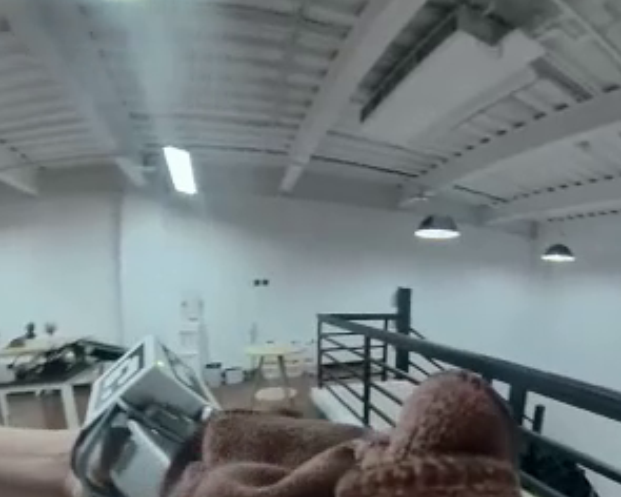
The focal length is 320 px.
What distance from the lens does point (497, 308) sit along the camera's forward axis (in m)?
5.591

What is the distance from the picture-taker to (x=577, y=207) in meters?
3.794

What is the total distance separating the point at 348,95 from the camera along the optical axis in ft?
8.064

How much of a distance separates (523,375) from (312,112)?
9.461ft

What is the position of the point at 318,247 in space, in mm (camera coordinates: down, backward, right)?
(-20, -4966, 121)

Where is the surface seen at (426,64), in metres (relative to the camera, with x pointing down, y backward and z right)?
(-1.208, -1.947, 0.651)

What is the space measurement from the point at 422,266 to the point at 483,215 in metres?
1.691

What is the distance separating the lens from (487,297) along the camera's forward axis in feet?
18.195

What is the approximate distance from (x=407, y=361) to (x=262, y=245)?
261.7 centimetres

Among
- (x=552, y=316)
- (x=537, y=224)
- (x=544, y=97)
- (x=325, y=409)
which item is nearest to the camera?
(x=544, y=97)

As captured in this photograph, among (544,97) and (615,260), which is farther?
(615,260)

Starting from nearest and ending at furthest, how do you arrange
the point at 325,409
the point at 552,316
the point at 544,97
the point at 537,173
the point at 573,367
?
the point at 544,97 → the point at 325,409 → the point at 537,173 → the point at 573,367 → the point at 552,316

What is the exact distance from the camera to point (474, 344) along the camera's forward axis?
5.414 m

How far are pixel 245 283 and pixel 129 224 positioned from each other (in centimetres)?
174.2

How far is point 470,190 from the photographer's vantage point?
4999 mm

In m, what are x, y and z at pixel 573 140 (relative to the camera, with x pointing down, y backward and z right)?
(-1.130, -2.273, 2.156)

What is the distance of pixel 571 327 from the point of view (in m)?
4.669

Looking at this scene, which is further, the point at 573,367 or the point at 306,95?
the point at 573,367

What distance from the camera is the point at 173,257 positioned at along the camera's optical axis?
14.733 feet

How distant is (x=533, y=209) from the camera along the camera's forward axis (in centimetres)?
453.7

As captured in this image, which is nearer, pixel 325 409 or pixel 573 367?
pixel 325 409

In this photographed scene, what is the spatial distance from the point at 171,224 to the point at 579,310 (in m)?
6.967

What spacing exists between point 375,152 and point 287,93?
1531 millimetres
